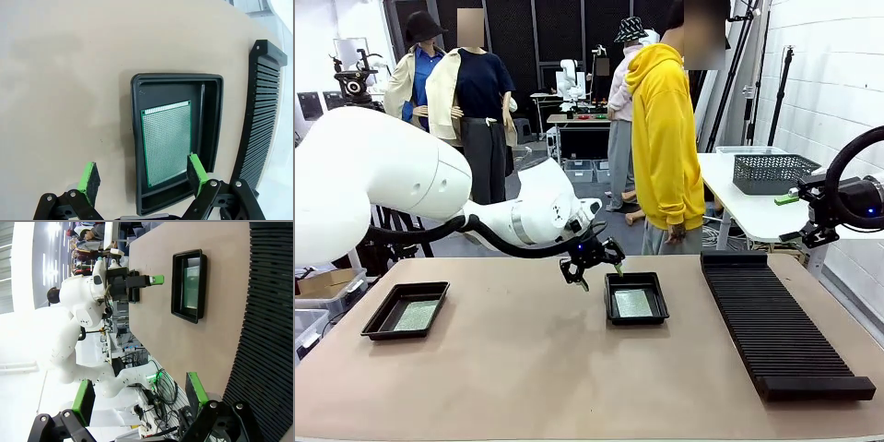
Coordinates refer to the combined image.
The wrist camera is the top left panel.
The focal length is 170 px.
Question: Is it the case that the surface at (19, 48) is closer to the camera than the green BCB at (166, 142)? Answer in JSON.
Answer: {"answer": true}

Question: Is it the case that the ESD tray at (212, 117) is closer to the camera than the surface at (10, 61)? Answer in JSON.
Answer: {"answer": false}

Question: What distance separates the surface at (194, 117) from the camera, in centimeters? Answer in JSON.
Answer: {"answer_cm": 23.4}

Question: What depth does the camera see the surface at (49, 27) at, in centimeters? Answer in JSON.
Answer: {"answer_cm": 12.9}

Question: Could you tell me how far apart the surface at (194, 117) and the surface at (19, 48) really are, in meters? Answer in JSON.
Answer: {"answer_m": 0.236}

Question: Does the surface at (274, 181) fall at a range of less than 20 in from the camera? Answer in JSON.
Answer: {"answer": false}

